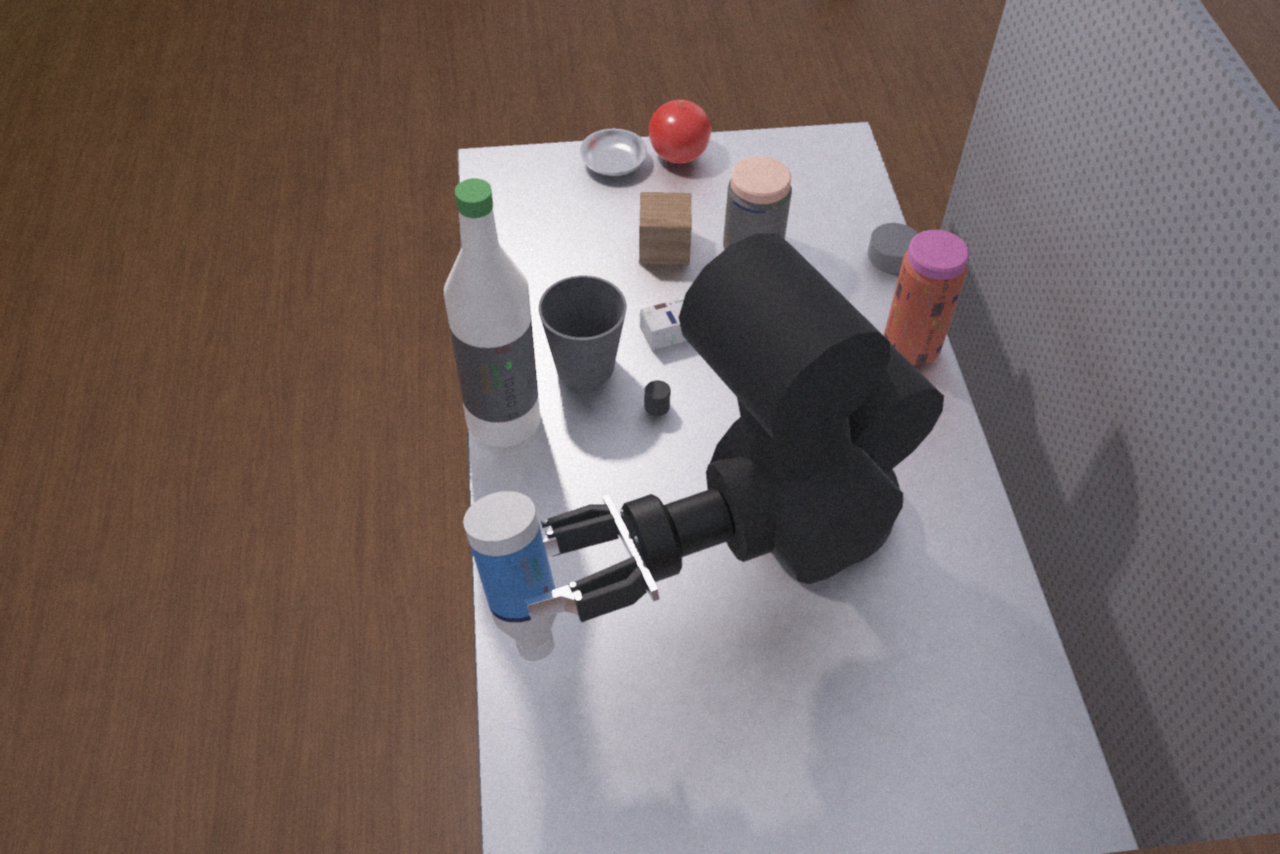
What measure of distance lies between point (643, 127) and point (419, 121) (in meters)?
0.562

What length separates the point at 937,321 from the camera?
1.178 m

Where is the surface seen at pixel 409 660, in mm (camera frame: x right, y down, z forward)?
(-400, 406, 2023)

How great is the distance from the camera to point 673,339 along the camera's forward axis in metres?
1.244

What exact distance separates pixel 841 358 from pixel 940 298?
1.252 ft

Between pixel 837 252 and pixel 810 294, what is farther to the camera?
pixel 837 252

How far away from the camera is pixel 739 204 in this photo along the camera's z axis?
1.257 m

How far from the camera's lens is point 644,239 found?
1.295 meters

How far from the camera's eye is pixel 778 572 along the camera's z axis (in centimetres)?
108.1

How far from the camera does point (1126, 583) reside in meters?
1.211

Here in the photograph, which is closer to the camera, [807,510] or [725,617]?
[807,510]

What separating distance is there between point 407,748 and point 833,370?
1352 mm

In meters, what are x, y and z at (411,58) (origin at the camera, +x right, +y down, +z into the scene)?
(-0.604, -0.974, 3.080)

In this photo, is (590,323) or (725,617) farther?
(590,323)

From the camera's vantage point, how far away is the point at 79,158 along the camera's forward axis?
2.821 metres

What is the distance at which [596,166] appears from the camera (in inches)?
55.93

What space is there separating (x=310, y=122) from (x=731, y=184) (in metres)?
1.956

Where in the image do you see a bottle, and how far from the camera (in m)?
(491, 327), 1.026 m
